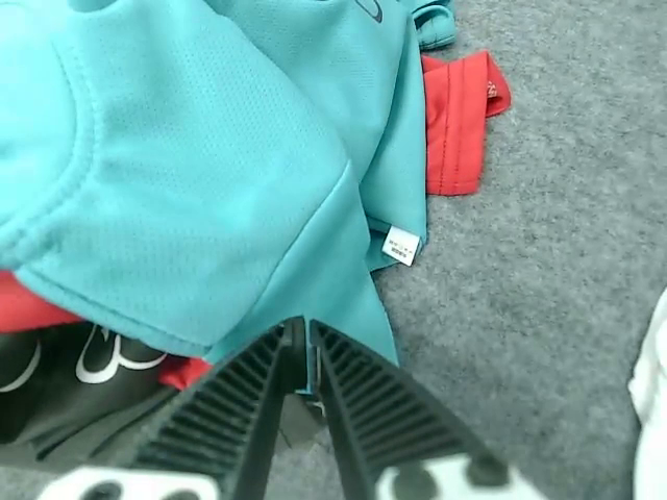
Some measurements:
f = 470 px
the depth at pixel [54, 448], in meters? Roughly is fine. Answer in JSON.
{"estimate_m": 0.15}
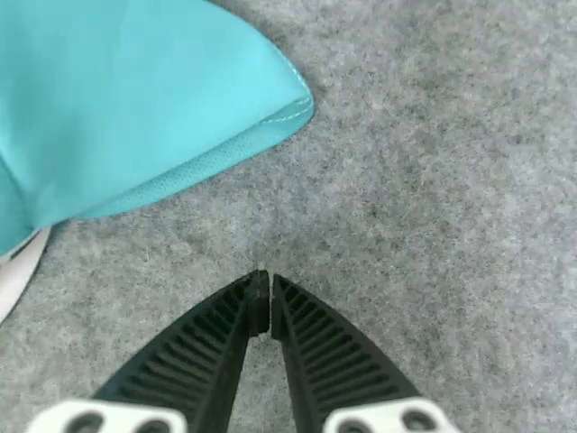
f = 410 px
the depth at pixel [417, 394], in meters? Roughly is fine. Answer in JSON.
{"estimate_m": 0.08}
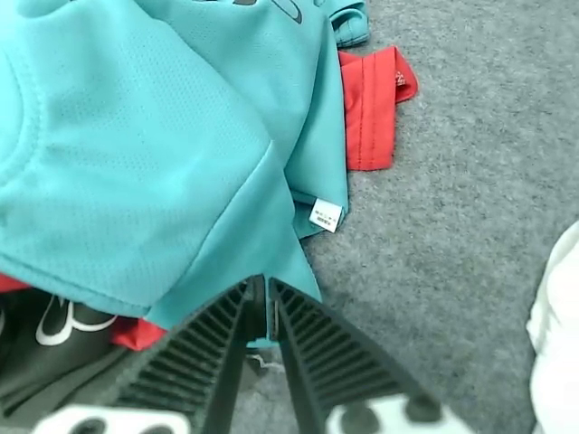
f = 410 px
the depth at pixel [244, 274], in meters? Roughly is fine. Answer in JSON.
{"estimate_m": 0.14}
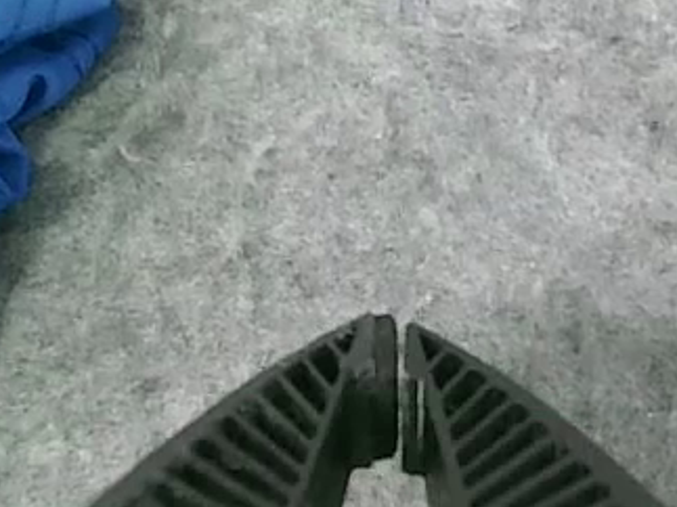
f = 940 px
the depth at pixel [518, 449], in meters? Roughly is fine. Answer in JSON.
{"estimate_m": 0.11}
